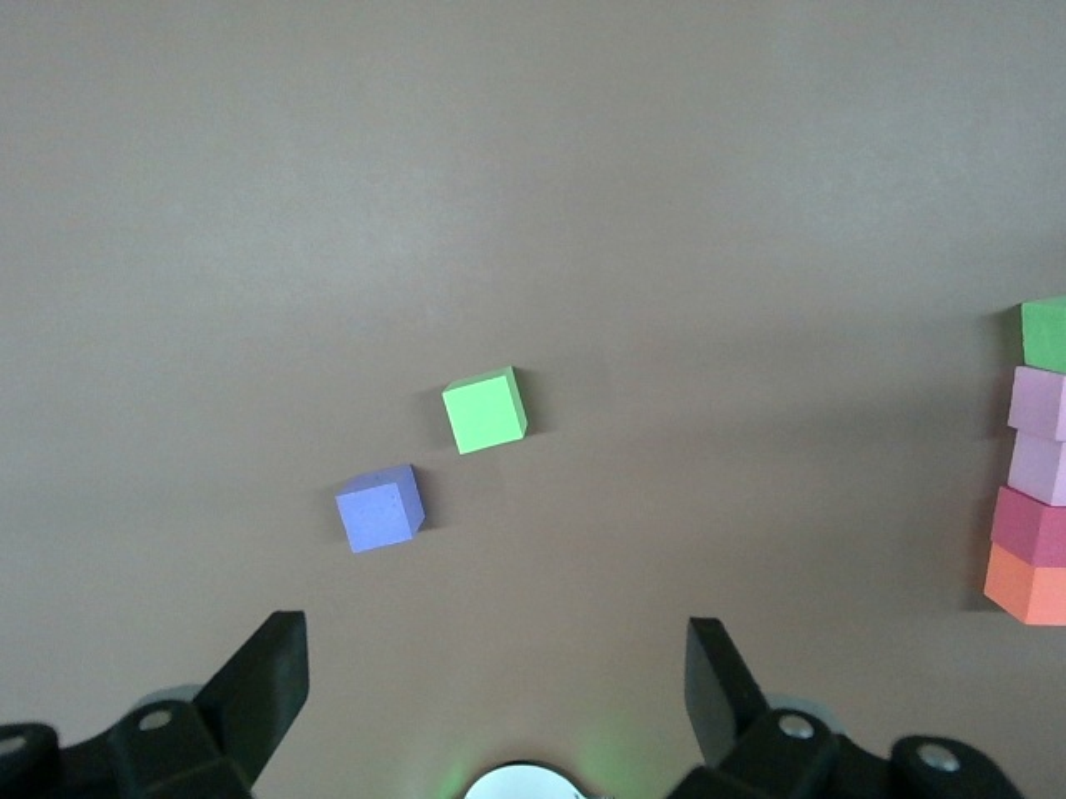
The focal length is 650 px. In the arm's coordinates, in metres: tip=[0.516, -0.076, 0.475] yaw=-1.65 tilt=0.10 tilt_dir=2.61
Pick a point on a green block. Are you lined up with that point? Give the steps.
Green block: at (483, 403)
Where the gripper would land: (548, 385)
Error right in the image ≈ -0.057 m
Error up in the image ≈ -0.008 m
Image right, in the arm's axes = (cos(yaw), sin(yaw)) = (cos(-1.65), sin(-1.65)) = (-0.079, -0.997)
Image up, in the arm's axes = (-sin(yaw), cos(yaw)) = (0.997, -0.079)
Move = error right × image right + error up × image up = -0.057 × (-0.079, -0.997) + (-0.008) × (0.997, -0.079) = (-0.003, 0.057) m
Goal = tip + move = (0.516, -0.076) + (-0.003, 0.057) = (0.513, -0.019) m
Length of the move = √((-0.003)² + 0.057²) = 0.057 m
Lined up (within 0.02 m)? 0.057 ≥ 0.02, so no
